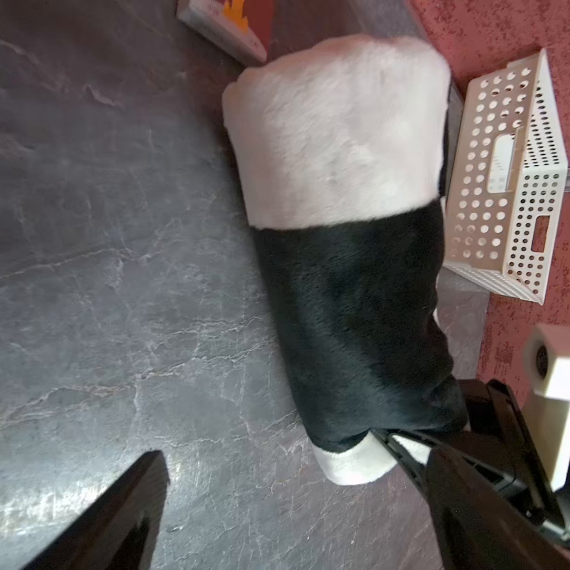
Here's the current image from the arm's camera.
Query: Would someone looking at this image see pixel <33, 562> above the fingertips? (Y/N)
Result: N
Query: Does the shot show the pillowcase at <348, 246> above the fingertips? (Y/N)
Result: Y
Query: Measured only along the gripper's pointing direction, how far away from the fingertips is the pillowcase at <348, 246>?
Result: roughly 3.6 inches
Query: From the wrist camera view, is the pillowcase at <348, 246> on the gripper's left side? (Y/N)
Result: N
